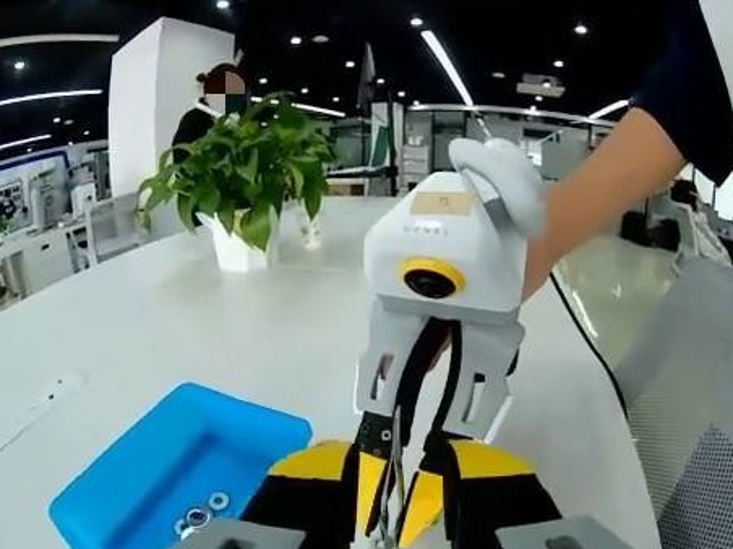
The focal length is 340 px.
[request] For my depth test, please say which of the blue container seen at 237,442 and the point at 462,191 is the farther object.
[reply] The blue container seen at 237,442
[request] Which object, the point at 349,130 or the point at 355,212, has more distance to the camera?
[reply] The point at 349,130
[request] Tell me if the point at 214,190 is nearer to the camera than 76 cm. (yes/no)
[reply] Yes
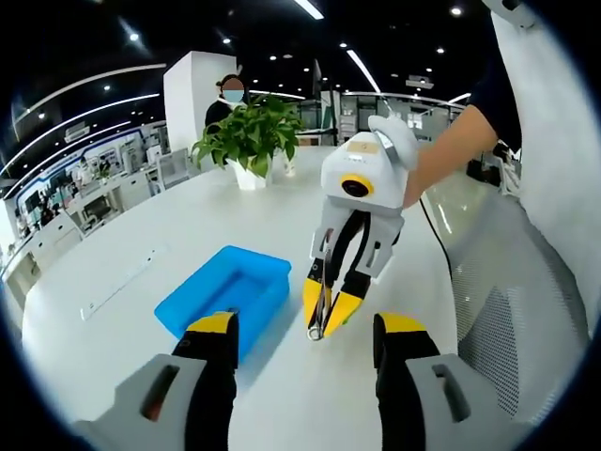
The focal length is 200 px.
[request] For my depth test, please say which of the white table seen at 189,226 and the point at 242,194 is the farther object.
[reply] The point at 242,194
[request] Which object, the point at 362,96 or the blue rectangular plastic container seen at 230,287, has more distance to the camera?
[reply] The point at 362,96
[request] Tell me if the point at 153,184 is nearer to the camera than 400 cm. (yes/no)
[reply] Yes
